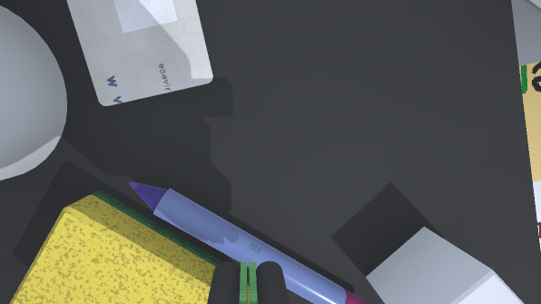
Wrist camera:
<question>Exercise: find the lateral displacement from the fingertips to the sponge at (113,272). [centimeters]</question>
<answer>left 5.6 centimeters</answer>
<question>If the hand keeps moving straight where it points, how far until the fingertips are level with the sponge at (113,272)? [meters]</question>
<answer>approx. 0.012 meters</answer>
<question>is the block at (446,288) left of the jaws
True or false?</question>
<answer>false</answer>
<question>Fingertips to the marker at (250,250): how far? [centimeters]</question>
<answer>approx. 2.5 centimeters</answer>
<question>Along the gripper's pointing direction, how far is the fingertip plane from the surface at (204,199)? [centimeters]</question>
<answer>approx. 3.8 centimeters</answer>
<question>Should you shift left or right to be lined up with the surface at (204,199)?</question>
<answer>left</answer>
